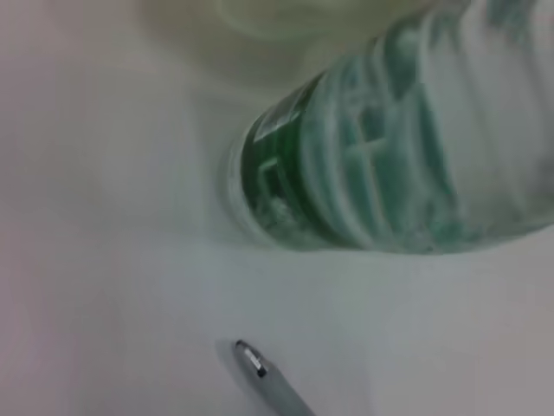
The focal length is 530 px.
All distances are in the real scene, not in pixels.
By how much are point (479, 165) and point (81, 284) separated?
15.0 cm

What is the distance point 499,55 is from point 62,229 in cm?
15.8

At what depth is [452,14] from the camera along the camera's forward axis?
0.102 metres

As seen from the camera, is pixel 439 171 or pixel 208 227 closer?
pixel 439 171

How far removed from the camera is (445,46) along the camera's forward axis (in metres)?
0.099

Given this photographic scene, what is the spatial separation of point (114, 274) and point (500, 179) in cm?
14.7

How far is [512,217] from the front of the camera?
104 mm

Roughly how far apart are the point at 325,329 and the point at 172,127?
10.7cm

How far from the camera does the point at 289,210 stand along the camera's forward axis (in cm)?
15.2

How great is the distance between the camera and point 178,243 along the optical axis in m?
0.209

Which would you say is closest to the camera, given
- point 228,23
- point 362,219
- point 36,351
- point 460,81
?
point 460,81

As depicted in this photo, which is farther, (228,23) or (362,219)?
(228,23)

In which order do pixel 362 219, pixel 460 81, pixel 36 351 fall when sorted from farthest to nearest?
1. pixel 36 351
2. pixel 362 219
3. pixel 460 81

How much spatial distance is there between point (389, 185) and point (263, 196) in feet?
0.203

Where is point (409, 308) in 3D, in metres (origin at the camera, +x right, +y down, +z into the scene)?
(0.064, 0.045, 0.244)

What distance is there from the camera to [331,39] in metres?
0.238

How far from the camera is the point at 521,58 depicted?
3.65 inches

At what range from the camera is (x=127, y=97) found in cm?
20.6

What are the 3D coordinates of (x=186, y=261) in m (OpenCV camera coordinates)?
(-0.034, 0.020, 0.210)

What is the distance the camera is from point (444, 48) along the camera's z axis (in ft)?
0.325

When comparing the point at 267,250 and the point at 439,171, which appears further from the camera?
the point at 267,250

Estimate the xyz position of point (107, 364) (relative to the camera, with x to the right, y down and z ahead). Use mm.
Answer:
(-61, 57, 197)

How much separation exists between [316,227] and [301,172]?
0.058 feet
